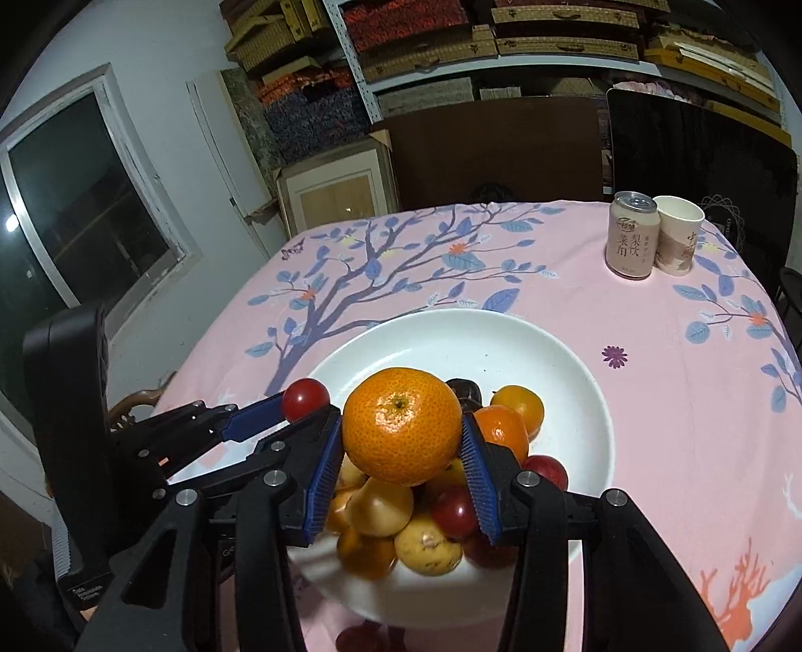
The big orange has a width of 44 mm.
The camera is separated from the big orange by 101 mm.
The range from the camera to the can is 255 mm.
